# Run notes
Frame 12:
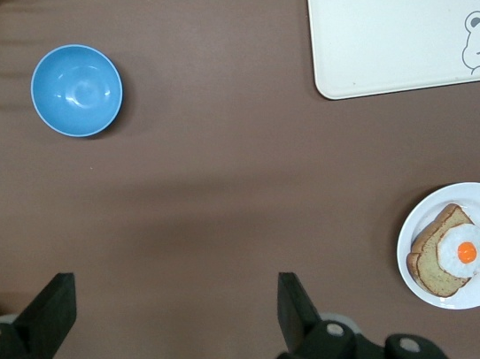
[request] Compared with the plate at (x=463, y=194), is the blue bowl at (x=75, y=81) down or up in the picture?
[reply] up
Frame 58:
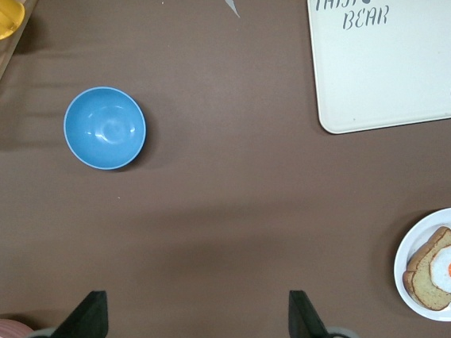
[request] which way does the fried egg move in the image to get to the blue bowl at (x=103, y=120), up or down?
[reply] up
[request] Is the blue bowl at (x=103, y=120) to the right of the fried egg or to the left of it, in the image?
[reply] left
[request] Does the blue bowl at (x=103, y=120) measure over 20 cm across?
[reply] no
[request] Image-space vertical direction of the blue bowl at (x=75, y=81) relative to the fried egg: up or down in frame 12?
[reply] up
